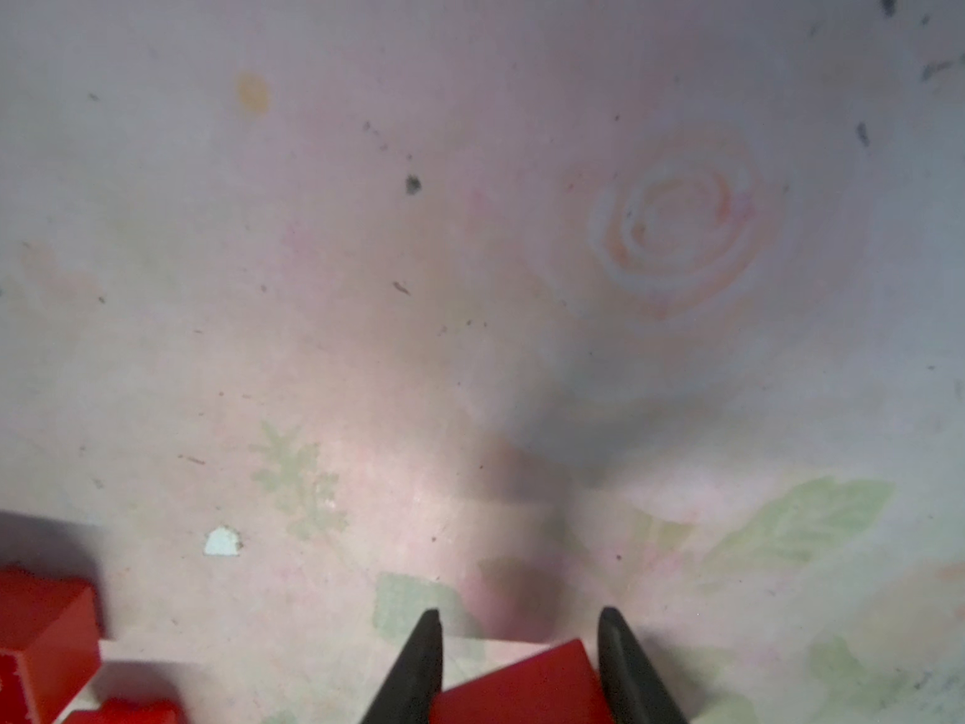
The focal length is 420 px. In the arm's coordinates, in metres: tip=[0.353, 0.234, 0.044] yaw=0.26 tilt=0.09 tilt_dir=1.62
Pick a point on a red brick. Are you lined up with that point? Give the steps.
Red brick: at (522, 698)
Where the gripper would land: (513, 626)
Gap right in the picture ≈ 0.001 m
Gap up in the picture ≈ 0.002 m
Picture right, in the arm's axes = (cos(yaw), sin(yaw)) = (cos(0.26), sin(0.26)) = (0.966, 0.257)
Picture up, in the arm's axes = (-sin(yaw), cos(yaw)) = (-0.257, 0.966)
Move = gap right · picture right + gap up · picture up = 0.001 · (0.966, 0.257) + 0.002 · (-0.257, 0.966) = (0.000, 0.002) m
Goal = tip + move = (0.353, 0.234) + (0.000, 0.002) = (0.353, 0.236) m
Length of the move = √(0.000² + 0.002²) = 0.002 m
Lined up (within 0.02 m)? 0.002 < 0.02, so yes
